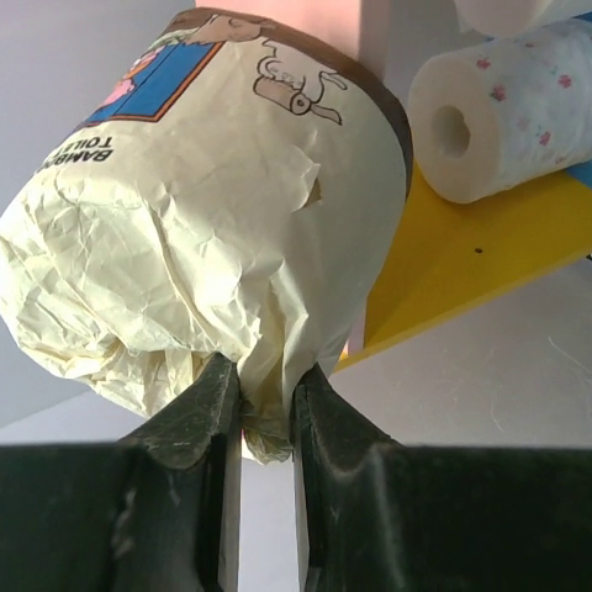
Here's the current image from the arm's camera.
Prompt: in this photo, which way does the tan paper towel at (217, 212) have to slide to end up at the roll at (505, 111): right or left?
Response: Right

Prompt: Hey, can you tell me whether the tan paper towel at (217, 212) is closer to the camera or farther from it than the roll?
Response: Closer

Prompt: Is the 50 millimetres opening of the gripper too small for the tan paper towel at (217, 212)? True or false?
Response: True

